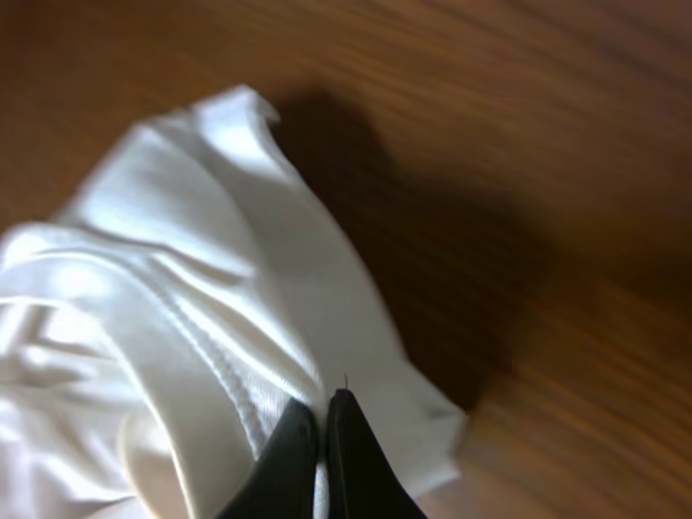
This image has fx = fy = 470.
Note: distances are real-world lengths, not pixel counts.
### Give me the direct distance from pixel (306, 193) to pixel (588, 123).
103 mm or so.

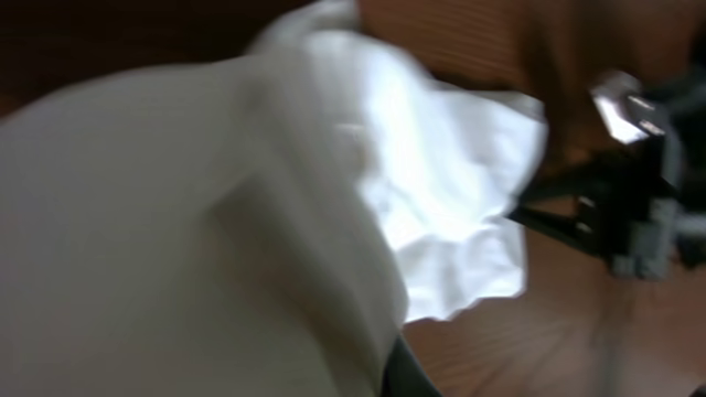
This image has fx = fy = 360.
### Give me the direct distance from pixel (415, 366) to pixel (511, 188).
247 mm or so.

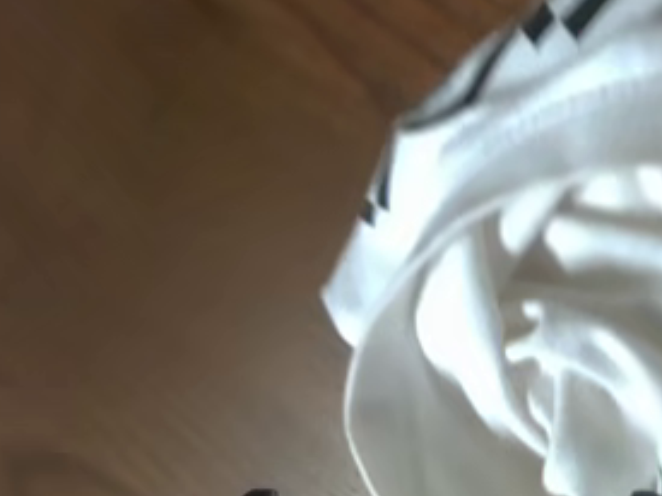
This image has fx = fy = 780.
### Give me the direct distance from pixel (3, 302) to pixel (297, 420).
156 mm or so.

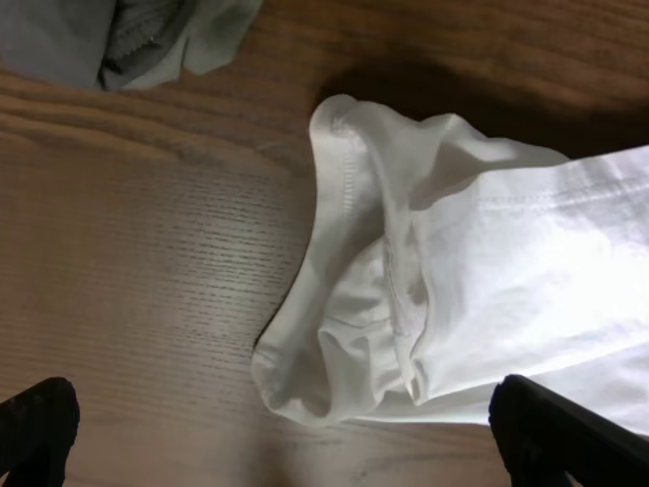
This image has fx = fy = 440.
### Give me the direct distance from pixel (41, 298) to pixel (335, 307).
179 mm or so.

